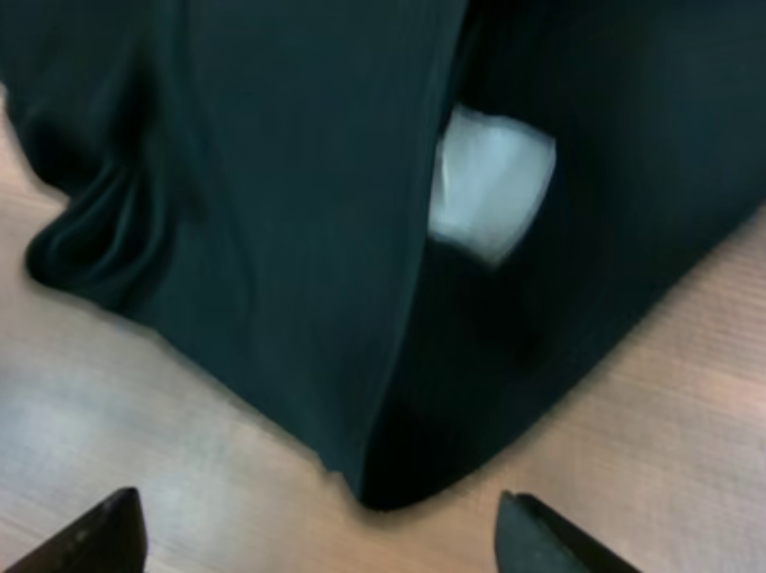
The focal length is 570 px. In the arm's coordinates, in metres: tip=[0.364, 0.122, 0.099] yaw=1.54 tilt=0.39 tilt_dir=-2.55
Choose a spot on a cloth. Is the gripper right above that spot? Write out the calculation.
Cloth: at (228, 124)
Where the gripper would land: (403, 382)
Error right in the image: about -0.064 m
Error up in the image: about 0.089 m
Image right, in the arm's axes = (cos(yaw), sin(yaw)) = (cos(1.54), sin(1.54)) = (0.031, 1.000)
Image up, in the arm's axes = (-sin(yaw), cos(yaw)) = (-1.000, 0.031)
Move = error right * image right + error up * image up = -0.064 * (0.031, 1.000) + 0.089 * (-1.000, 0.031) = (-0.091, -0.061) m
Target = tip + move = (0.364, 0.122) + (-0.091, -0.061) = (0.273, 0.061) m
Distance to move = sqrt((-0.091)^2 + (-0.061)^2) = 0.110 m
Lined up (within 0.02 m)? 0.110 >= 0.02, so no
